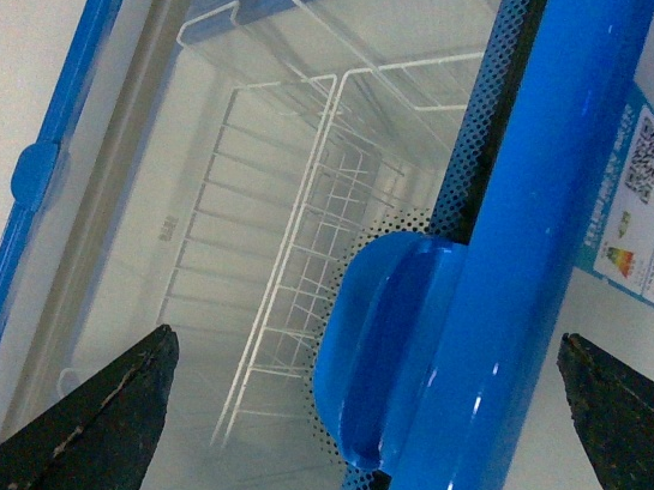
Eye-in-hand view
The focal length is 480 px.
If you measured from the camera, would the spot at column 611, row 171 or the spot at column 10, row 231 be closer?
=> spot at column 611, row 171
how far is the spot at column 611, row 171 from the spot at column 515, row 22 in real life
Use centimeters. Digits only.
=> 6.2
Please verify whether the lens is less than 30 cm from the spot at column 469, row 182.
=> Yes.
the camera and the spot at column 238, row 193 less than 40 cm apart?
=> No.
